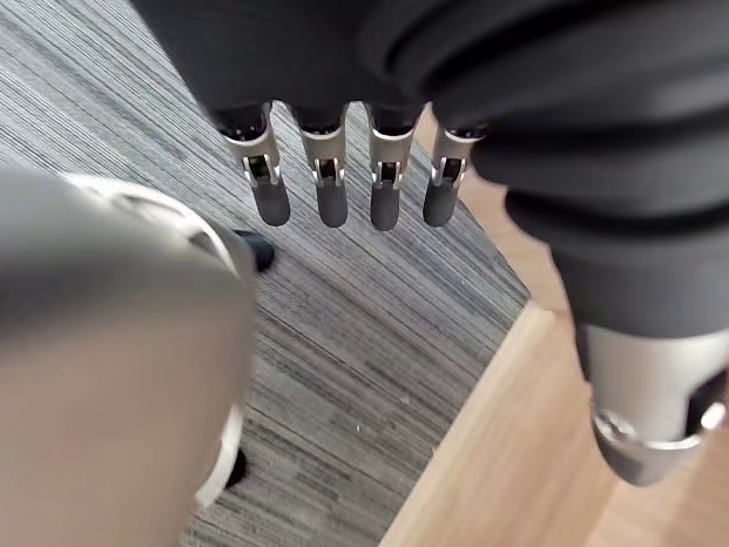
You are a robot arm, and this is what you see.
<question>depth from camera for the spot at <139, 495>
A rough figure will do.</question>
<answer>4 in</answer>
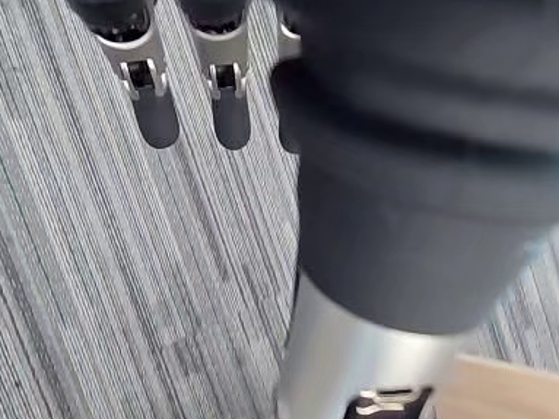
<question>depth from camera for the spot at <286, 178>
A rough figure will do.</question>
<answer>27 in</answer>
